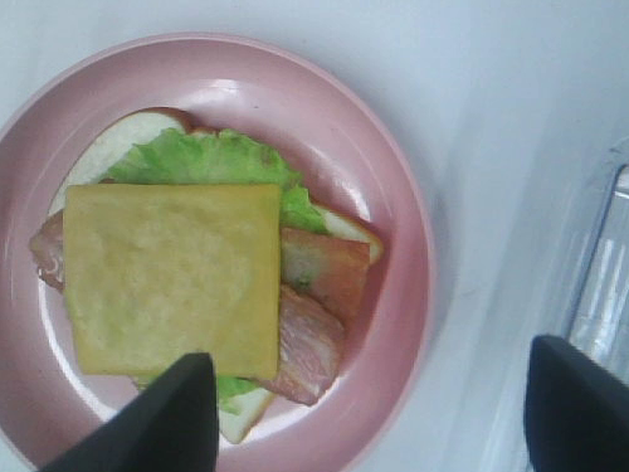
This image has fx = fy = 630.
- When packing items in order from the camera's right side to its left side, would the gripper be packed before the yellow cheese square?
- Yes.
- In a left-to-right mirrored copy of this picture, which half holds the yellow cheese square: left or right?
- Right.
